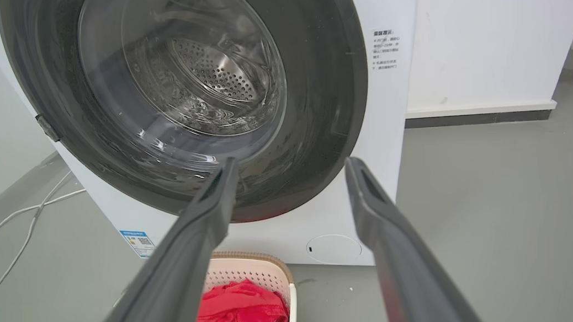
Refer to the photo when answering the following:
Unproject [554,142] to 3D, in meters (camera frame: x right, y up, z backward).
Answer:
(0.847, 0.057, -0.832)

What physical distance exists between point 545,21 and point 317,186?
90.7cm

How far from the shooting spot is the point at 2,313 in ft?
2.269

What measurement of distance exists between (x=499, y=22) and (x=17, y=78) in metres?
1.134

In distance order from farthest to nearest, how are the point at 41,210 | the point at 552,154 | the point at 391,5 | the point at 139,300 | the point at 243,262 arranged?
1. the point at 41,210
2. the point at 552,154
3. the point at 243,262
4. the point at 391,5
5. the point at 139,300

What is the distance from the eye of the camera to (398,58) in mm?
325

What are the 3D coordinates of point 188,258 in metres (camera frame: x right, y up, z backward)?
(-0.027, -0.027, -0.076)

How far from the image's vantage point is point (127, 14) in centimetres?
36.0

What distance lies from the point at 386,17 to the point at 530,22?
795mm

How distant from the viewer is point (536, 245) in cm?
59.4

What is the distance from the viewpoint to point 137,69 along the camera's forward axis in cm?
42.9

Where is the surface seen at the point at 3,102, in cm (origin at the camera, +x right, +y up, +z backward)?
(-109.3, 22.6, -100.3)

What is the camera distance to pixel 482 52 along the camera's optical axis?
832 millimetres

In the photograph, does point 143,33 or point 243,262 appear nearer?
point 143,33

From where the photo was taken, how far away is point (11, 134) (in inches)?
41.51

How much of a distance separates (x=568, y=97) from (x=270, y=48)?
4.263 ft

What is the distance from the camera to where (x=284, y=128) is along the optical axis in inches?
15.51

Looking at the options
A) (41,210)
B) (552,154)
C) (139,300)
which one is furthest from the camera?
(41,210)

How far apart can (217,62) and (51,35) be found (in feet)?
0.716

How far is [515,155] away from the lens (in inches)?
32.40

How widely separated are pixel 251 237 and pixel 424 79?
76.7 centimetres

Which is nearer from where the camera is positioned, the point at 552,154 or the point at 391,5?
the point at 391,5

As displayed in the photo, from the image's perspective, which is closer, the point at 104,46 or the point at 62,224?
the point at 104,46
